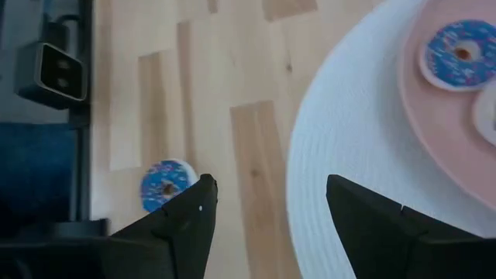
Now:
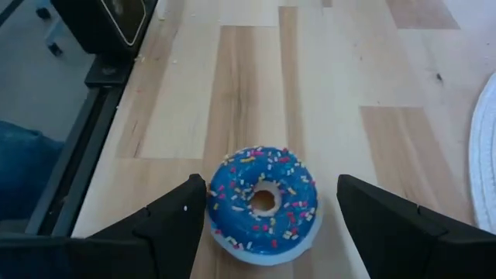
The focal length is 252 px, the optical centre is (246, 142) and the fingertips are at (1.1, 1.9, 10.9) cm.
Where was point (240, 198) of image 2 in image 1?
[154, 193]
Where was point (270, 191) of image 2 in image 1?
[172, 184]
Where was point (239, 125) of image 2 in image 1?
[158, 138]
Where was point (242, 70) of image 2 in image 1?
[156, 94]
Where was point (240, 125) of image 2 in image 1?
[159, 138]
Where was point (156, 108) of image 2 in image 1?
[110, 138]
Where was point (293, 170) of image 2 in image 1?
[177, 174]
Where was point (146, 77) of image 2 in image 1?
[101, 116]
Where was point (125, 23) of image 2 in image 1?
[72, 90]
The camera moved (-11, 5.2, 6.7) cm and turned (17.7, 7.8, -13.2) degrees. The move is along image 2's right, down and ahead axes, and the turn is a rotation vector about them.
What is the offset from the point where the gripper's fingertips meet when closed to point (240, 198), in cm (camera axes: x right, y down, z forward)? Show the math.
Match in image 1: (154, 193)
Lens distortion: small
With the camera's turn undone = (154, 193) rotated by (-17.7, -7.8, 13.2) degrees = (79, 256)
Parallax in x = 79 − 240 = -161 px
Pixels from centre = 79 − 246 = -167 px
Depth = (focal length × move right − pixels from centre × move ahead) ÷ parallax = (252 × (-11) − (-167) × 6.7) ÷ (-161) = (-2772 − (-1118.9)) ÷ (-161) = -1653.1 ÷ (-161) = 10.3 cm
Right of the camera = (x − centre x) × depth ÷ focal length = (240 − 246) × 10.3 ÷ 252 = -0.2 cm
Down from the camera = (y − centre y) × depth ÷ focal length = (198 − 142) × 10.3 ÷ 252 = 2.3 cm
From the fingertips = (right, down, depth) − fingertips = (-0.2, 2.3, 10.3) − (1.1, 1.9, 10.9) = (-1.3, 0.4, -0.6) cm
Between the fingers? yes
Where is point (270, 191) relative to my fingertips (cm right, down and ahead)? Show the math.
Match in image 1: (172, 184)
Lens distortion: small
With the camera's turn undone = (172, 184) rotated by (-17.7, -7.8, 13.2) degrees = (104, 249)
Parallax in x = 104 − 270 = -166 px
Pixels from centre = 104 − 246 = -142 px
Depth = (focal length × move right − pixels from centre × move ahead) ÷ parallax = (252 × (-11) − (-142) × 6.7) ÷ (-166) = (-2772 − (-951.4)) ÷ (-166) = -1820.6 ÷ (-166) = 11.0 cm
Right of the camera = (x − centre x) × depth ÷ focal length = (270 − 246) × 11.0 ÷ 252 = 1.0 cm
Down from the camera = (y − centre y) × depth ÷ focal length = (191 − 142) × 11.0 ÷ 252 = 2.1 cm
From the fingertips = (right, down, depth) − fingertips = (1.0, 2.1, 11.0) − (1.1, 1.9, 10.9) = (-0.1, 0.2, 0.1) cm
Between the fingers? yes
